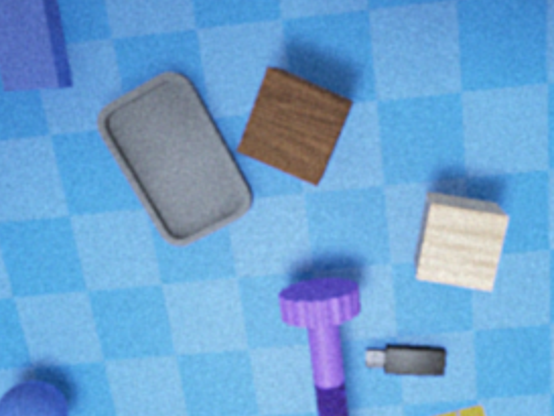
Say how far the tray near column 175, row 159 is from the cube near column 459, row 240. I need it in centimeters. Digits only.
17.3
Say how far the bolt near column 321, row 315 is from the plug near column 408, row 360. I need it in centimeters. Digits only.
7.7
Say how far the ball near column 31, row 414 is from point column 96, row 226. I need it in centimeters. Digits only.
12.2
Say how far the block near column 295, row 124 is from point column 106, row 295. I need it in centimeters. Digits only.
17.4
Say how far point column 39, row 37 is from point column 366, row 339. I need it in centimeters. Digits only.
25.2
